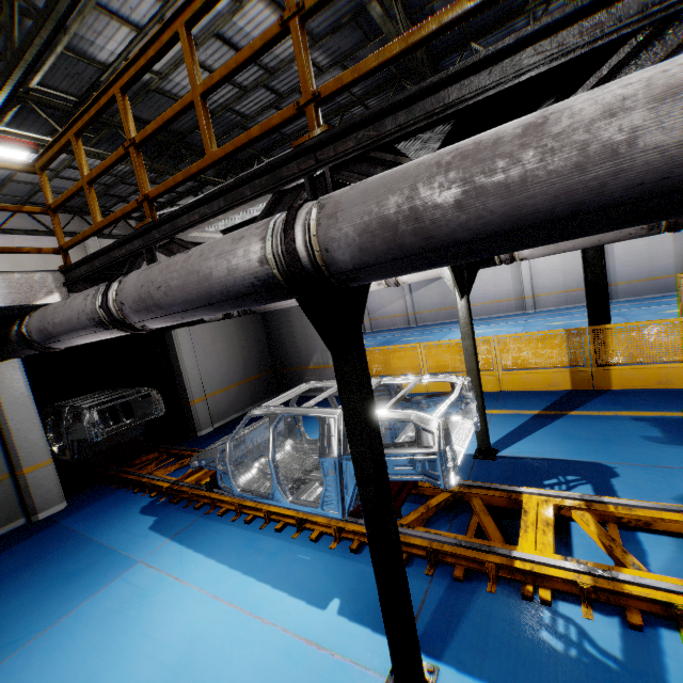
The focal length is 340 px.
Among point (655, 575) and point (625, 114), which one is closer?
point (625, 114)

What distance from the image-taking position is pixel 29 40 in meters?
5.49

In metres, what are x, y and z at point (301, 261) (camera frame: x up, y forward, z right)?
(0.41, 1.76, -0.21)

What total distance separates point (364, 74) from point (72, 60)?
9.01 meters

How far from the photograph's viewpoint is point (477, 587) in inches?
139

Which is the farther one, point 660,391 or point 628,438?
point 660,391

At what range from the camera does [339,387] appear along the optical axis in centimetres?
245

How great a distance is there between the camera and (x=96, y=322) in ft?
9.87

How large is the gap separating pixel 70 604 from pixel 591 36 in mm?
7138

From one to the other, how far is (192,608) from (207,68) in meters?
10.6

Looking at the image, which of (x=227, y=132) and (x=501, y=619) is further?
(x=227, y=132)

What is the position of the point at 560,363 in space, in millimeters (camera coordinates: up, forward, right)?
(-531, 8281, 5318)

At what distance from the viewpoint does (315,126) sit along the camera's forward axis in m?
2.22

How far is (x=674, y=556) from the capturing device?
3455mm

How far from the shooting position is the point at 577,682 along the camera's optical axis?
2590 millimetres

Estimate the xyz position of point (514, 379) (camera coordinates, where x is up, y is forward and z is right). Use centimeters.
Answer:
(-98, 887, 450)

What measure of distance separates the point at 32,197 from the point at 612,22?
59.0 feet

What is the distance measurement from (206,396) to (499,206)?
1057cm

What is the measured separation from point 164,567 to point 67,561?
188 cm

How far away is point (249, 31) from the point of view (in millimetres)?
7379

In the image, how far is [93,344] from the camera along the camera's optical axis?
11.2m

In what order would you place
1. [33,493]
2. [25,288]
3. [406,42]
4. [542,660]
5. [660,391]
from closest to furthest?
[406,42] < [542,660] < [25,288] < [33,493] < [660,391]

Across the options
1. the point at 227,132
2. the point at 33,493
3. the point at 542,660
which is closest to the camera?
the point at 542,660
